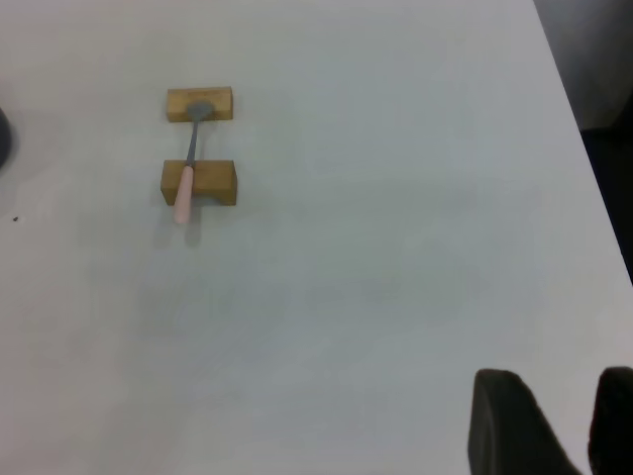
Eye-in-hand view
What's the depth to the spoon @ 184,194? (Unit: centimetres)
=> About 51.1cm.
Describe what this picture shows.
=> A small spoon-like utensil rests across two wooden blocks on a pale, smooth tabletop, with dark gripper fingers at the lower right and part of a dark object at the left edge.
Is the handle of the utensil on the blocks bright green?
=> No, the handle is pink.
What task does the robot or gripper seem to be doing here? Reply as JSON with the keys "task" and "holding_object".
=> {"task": "possibly approaching the utensil resting on the blocks to pick it up", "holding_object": false}
